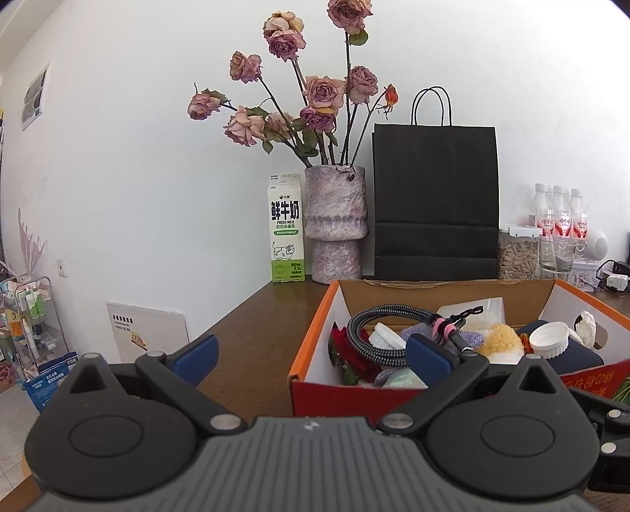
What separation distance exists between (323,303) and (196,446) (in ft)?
0.809

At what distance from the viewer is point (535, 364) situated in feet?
0.245

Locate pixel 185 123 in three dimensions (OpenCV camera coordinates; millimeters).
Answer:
(-372, -410, 732)

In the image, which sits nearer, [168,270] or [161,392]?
[161,392]

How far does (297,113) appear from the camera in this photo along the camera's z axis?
0.656m

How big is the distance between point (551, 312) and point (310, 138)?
21.07 inches

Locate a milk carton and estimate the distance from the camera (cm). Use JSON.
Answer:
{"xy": [286, 228], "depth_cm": 62.2}

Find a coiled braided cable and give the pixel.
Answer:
(378, 318)

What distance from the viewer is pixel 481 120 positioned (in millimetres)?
553

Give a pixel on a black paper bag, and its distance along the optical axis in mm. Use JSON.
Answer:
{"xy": [435, 201], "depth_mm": 525}

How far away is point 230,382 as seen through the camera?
278 millimetres

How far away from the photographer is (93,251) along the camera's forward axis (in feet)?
3.068

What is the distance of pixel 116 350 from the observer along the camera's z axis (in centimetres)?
101.4

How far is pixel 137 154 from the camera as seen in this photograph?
2.604 feet

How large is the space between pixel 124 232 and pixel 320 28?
888mm

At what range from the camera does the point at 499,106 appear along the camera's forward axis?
20.93 inches

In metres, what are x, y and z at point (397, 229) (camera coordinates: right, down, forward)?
(0.163, -0.067, 0.551)

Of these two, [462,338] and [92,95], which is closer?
[462,338]

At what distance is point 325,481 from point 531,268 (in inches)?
25.63

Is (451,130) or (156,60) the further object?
(156,60)
